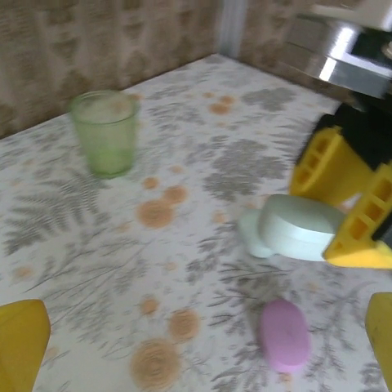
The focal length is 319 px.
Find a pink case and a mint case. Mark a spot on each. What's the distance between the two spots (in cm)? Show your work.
Pink case: at (286, 333), depth ≈ 27.1 cm
Mint case: at (300, 227), depth ≈ 17.3 cm
Gap across the image ≈ 10.3 cm
Depth gap = 27.1 - 17.3 = 9.8 cm
Straight-line distance = √(gap across the image² + depth gap²) = √(10.3² + 9.8²) = 14.2 cm
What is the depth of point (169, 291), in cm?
31.9
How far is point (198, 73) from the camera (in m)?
0.695
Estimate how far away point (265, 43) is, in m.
0.753
